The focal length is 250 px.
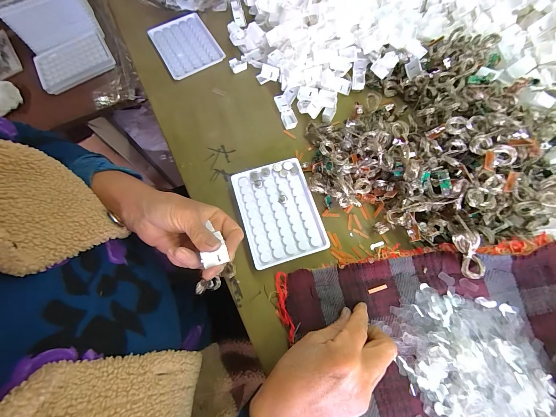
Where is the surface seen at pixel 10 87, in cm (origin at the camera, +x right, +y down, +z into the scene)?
(-47.6, -21.5, 45.2)

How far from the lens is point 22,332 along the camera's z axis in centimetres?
18.5

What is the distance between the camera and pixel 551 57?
350 millimetres

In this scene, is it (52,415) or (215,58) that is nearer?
(52,415)

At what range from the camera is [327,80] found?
37.3 centimetres

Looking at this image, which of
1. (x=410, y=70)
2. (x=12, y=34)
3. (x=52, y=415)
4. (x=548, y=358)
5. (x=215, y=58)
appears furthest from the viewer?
(x=12, y=34)

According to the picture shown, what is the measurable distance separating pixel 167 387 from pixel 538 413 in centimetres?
34.8

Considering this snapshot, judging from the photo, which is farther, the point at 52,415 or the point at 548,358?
the point at 548,358

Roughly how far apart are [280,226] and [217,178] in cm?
11.6

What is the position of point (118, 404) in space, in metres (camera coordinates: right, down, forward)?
(-0.127, 0.156, 0.202)

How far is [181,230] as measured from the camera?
0.27m

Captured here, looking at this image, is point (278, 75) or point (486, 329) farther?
point (278, 75)

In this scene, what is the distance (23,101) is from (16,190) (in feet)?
1.31

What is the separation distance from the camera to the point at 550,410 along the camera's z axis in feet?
0.78

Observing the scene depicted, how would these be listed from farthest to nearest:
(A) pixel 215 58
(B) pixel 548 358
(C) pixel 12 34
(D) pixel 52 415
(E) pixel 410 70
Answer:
(C) pixel 12 34
(A) pixel 215 58
(E) pixel 410 70
(B) pixel 548 358
(D) pixel 52 415

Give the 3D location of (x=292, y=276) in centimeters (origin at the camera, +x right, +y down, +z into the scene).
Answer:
(1.7, 8.0, 29.9)

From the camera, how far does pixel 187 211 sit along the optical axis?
0.27 meters

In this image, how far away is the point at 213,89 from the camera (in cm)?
40.7

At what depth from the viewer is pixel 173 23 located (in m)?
0.45

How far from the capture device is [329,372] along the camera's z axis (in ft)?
0.69

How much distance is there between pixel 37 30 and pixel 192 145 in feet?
1.24

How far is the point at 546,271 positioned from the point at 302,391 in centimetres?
26.9

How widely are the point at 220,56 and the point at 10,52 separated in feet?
1.47
